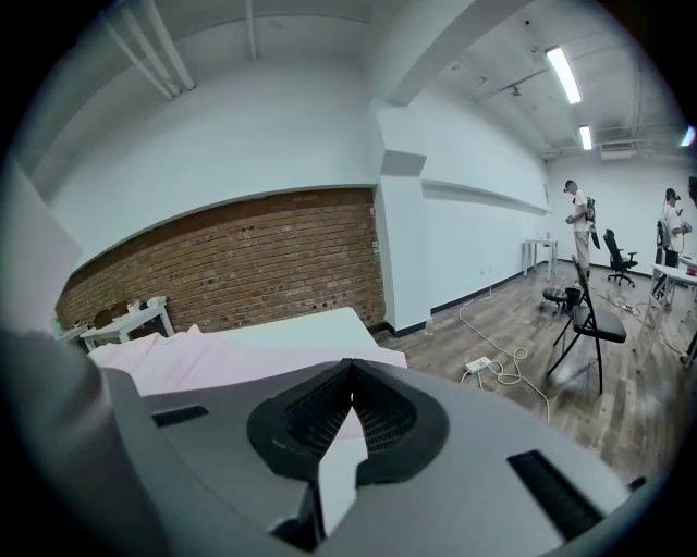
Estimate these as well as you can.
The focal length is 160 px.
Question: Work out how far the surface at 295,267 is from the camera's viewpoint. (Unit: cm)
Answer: Around 132.6 centimeters.

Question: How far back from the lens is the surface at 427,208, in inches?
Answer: It's about 62.9 inches away.

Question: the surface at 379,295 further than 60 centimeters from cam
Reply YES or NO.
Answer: YES

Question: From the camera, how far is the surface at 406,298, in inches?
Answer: The camera is 57.3 inches from the surface at 406,298.

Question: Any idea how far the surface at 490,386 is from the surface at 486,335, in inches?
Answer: They're about 24.6 inches apart.

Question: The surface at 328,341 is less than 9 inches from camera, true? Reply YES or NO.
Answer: NO

